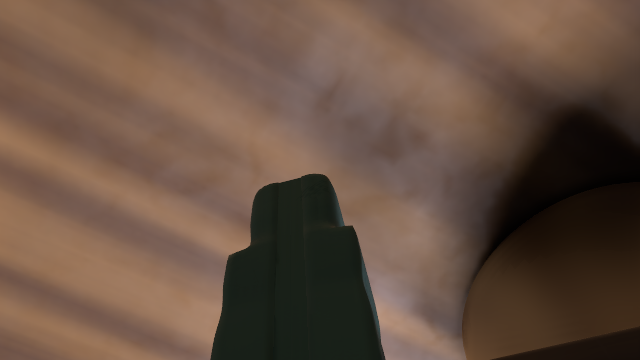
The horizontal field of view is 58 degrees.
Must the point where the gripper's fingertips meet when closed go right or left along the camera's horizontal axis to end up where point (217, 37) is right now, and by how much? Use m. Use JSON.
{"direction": "left", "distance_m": 0.035}

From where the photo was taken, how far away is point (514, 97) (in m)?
0.243

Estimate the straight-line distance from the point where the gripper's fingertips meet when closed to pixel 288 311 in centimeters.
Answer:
5.4

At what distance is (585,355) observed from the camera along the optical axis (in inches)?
2.39

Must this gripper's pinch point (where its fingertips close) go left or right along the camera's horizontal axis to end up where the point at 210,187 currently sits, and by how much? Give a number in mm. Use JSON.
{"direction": "left", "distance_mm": 43}

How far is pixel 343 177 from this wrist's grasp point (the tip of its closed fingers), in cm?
10.5

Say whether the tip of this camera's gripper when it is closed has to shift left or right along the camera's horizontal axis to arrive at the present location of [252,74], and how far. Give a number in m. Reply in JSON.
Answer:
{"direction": "left", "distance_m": 0.022}

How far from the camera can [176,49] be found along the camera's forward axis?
0.745 feet

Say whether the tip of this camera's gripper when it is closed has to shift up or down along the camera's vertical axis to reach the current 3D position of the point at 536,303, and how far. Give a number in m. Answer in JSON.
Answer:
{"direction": "down", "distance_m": 0.040}

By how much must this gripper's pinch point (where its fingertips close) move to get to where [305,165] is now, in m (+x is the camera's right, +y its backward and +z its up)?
(-0.001, -0.100, 0.015)

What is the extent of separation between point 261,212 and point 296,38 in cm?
11.3

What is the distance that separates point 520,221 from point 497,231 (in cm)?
1.1

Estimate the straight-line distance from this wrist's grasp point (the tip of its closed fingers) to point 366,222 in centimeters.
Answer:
11.7

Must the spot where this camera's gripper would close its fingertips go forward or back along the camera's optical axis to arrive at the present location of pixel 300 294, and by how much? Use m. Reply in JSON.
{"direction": "back", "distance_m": 0.048}

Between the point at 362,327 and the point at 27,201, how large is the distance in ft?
0.691

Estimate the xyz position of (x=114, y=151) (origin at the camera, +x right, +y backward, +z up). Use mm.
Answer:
(-87, -245, 12)

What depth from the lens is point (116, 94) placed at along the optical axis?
234 millimetres

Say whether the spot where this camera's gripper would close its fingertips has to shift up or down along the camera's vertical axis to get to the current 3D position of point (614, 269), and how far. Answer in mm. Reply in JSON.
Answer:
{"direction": "down", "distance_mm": 24}

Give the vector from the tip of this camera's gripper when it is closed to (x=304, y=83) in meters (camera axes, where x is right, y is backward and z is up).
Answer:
(-0.001, -0.083, 0.048)

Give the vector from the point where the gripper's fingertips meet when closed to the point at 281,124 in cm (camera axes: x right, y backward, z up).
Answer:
(-1.1, -9.1, 3.2)
